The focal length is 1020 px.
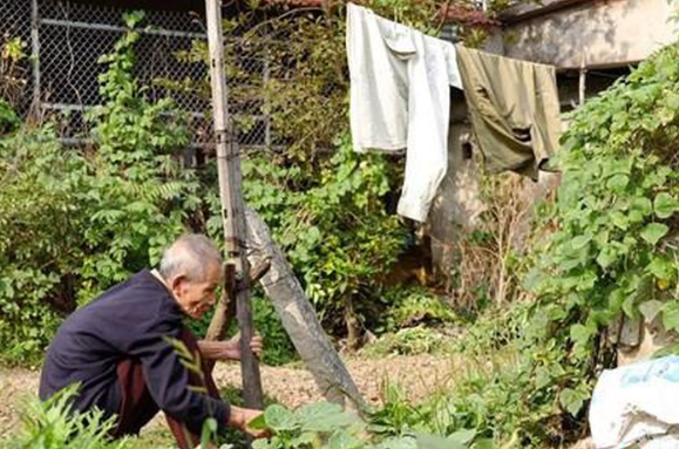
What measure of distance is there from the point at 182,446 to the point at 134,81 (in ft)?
17.3

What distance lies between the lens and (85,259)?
311 inches

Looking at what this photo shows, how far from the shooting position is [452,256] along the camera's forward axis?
10.1 metres

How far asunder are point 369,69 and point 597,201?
3.41 m

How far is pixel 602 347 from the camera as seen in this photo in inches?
199

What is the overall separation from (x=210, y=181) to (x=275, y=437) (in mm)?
5106

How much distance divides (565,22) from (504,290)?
11.2 ft

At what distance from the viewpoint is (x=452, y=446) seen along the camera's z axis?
6.44ft

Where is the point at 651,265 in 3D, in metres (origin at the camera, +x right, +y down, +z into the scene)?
(1.40, 0.19, 4.62)

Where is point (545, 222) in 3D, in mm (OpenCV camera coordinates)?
(1249, -13, 6224)

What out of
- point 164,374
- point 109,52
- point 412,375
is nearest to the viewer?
point 164,374

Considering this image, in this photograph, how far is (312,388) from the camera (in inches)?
271

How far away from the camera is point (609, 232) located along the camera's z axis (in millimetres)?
4645

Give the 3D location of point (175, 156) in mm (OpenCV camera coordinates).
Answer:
(-1430, -593, 8841)

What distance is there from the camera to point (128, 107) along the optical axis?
8604 mm

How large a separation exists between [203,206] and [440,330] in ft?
7.76

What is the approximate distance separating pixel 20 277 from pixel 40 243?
0.31m

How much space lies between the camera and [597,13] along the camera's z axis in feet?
34.6

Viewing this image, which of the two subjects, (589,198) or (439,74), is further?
(439,74)

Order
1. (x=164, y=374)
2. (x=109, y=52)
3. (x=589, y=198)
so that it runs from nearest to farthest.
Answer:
(x=164, y=374), (x=589, y=198), (x=109, y=52)

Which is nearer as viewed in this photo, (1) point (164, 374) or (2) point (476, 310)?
(1) point (164, 374)

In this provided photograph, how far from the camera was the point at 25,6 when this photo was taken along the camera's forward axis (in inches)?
346
